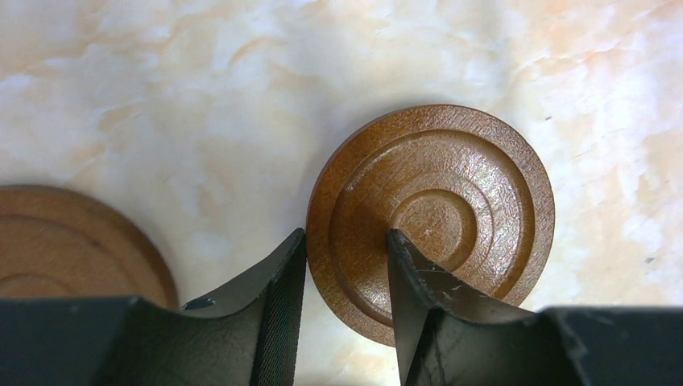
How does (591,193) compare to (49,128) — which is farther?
(591,193)

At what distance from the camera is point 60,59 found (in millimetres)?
129

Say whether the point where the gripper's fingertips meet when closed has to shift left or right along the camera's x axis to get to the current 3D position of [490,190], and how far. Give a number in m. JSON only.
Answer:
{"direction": "right", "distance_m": 0.061}

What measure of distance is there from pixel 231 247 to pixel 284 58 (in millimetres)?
82

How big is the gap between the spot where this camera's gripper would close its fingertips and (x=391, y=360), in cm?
7.1

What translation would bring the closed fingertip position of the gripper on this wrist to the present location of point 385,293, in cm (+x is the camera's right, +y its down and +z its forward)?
(1.7, 2.5, 0.4)

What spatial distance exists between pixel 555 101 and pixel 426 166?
0.227 feet

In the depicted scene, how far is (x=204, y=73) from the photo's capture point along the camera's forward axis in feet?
0.444

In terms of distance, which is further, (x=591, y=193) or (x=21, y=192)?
(x=591, y=193)

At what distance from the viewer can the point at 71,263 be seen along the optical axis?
5.34 inches

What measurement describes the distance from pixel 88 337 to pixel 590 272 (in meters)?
0.208

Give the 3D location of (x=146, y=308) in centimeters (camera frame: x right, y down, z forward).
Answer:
(-1.9, 1.1, 3.3)

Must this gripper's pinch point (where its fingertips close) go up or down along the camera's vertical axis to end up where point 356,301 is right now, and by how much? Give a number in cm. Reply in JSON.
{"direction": "down", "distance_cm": 2.8}

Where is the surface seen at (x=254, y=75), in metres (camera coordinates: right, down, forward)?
(-0.037, -0.047, 0.138)

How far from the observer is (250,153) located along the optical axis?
143mm

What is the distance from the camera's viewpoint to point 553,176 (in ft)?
0.532

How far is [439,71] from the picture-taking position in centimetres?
14.6

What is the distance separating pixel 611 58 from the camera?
6.07 inches

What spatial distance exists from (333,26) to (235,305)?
113mm

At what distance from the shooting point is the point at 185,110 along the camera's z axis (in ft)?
0.450

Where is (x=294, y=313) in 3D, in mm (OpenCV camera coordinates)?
(-16, 35, 102)

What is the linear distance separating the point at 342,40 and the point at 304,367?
149 mm

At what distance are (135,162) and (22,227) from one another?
0.154 feet

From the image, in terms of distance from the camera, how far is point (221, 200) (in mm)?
146

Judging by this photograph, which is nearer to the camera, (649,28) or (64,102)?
(64,102)
